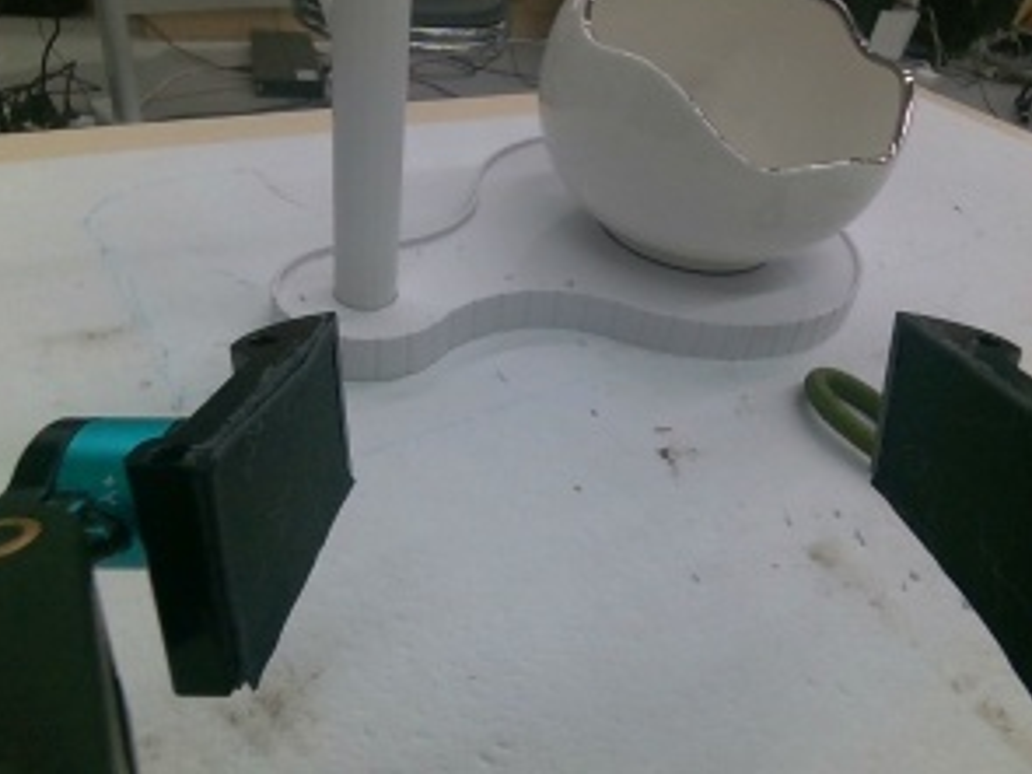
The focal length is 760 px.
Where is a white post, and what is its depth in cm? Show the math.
Pixel: (369, 15)
Edge pixels: (336, 120), (403, 123)
Size in the image = √((403 − 336)² + (123 − 120)²) = 67 px
Actual size ≈ 1.8 cm
Distance = focal length × actual size ÷ size in the image = 760 × 1.8 ÷ 67 = 20.4 cm
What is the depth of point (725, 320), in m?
0.27
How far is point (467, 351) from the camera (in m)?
0.25
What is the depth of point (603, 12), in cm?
29.7
